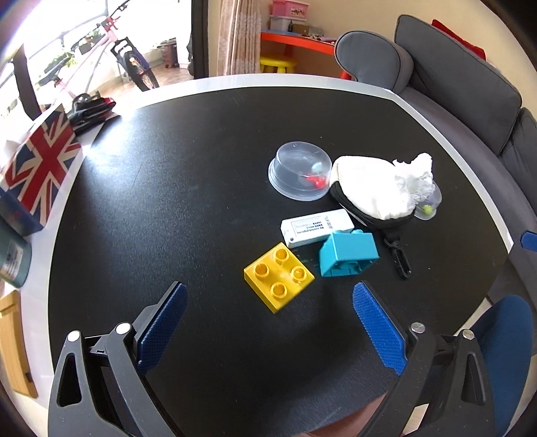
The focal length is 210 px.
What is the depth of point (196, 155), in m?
0.198
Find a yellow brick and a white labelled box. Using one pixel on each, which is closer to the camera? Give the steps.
Yellow brick: pixel (279, 281), depth: about 11.9 cm
White labelled box: pixel (317, 227), depth: about 15.2 cm
Comparison: 11.9 < 15.2
Closer to the camera: yellow brick
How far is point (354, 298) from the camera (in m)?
0.108
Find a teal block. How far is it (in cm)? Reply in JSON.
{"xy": [347, 255], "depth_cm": 11.8}
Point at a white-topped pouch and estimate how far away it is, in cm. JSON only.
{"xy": [366, 192], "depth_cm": 16.4}
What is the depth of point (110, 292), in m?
0.118
